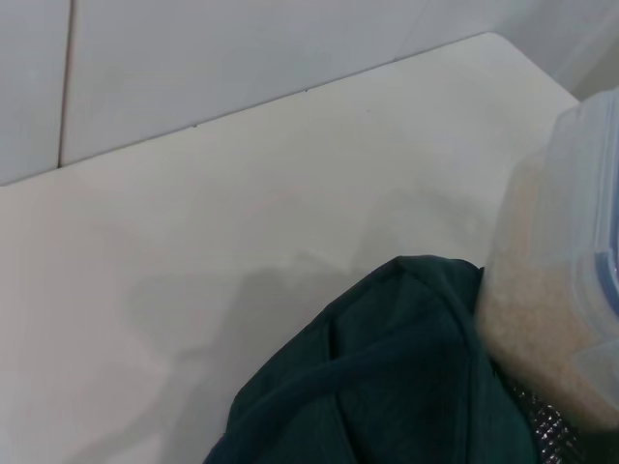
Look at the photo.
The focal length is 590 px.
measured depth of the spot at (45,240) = 37 cm
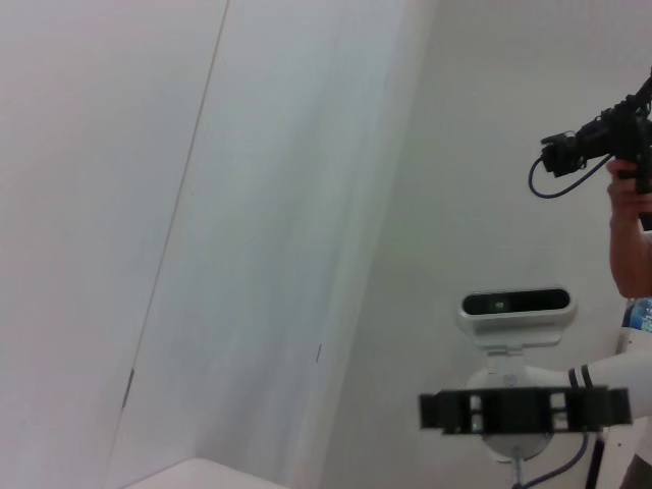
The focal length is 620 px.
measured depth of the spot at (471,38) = 173 cm
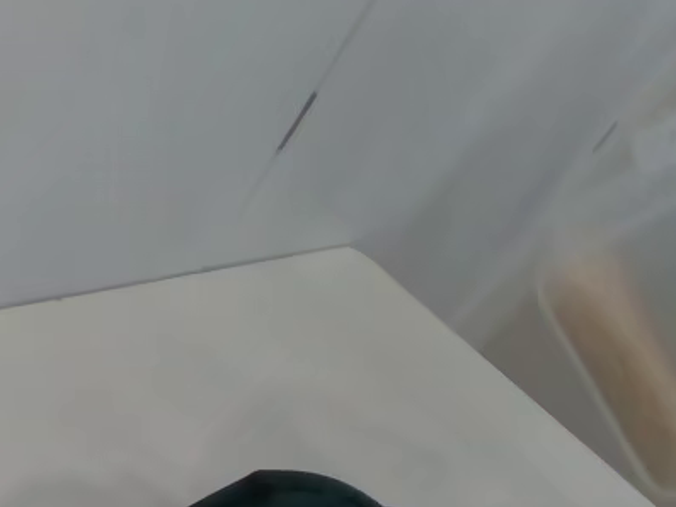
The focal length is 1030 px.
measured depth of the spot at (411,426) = 71 cm
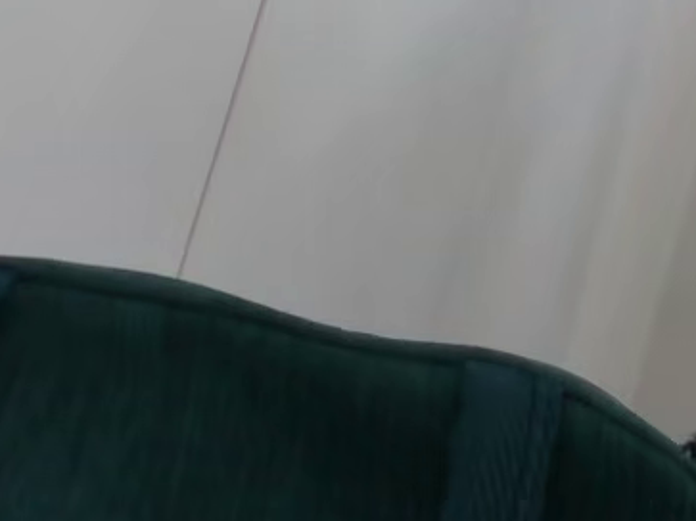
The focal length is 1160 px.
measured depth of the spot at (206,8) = 66 cm
